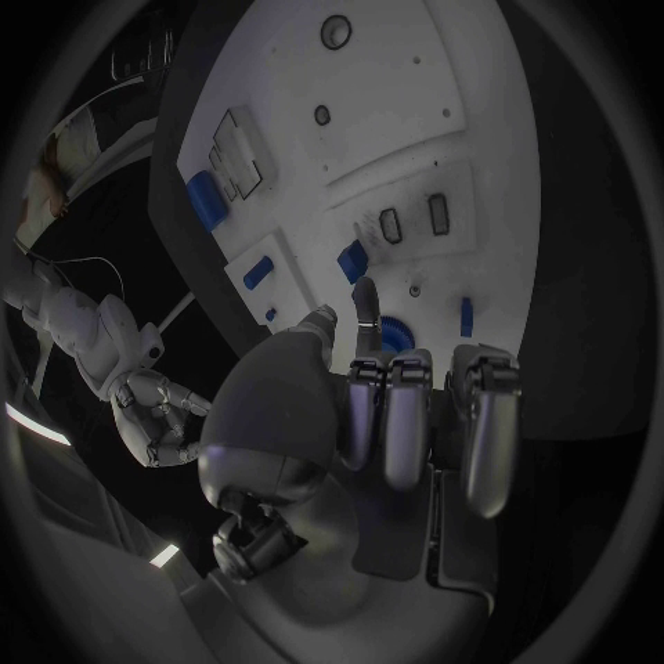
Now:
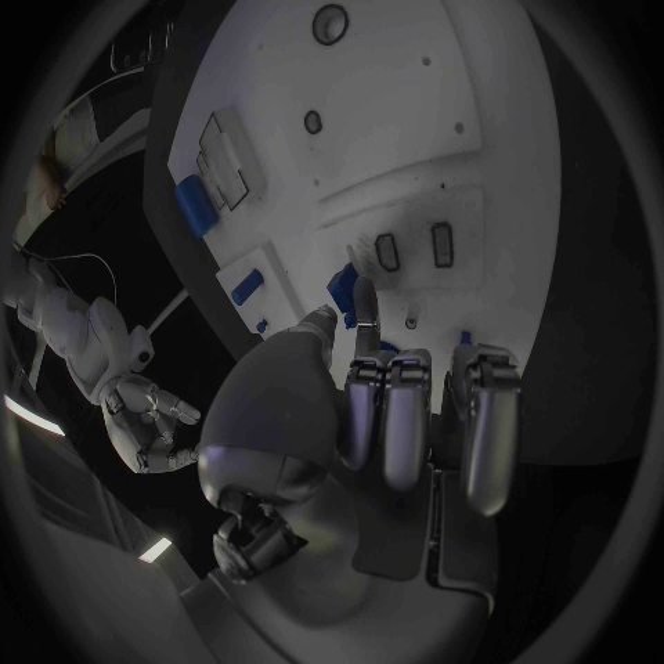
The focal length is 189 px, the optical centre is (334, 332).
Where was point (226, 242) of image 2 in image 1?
[235, 235]
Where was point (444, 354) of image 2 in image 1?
[446, 323]
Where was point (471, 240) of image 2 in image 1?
[463, 207]
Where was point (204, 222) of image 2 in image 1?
[215, 214]
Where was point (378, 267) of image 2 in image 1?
[382, 241]
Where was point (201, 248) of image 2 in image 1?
[210, 243]
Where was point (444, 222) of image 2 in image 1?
[439, 193]
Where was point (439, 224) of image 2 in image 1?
[434, 196]
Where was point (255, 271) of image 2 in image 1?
[265, 258]
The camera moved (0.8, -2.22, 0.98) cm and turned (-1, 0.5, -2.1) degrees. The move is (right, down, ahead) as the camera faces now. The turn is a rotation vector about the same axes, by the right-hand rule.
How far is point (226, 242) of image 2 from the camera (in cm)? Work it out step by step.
Same point in image 1: (235, 235)
Lens distortion: too large to triangulate
Estimated depth: about 21.7 cm
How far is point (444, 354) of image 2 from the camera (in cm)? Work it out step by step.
Same point in image 1: (446, 323)
Lens distortion: too large to triangulate
Estimated depth: about 16.0 cm
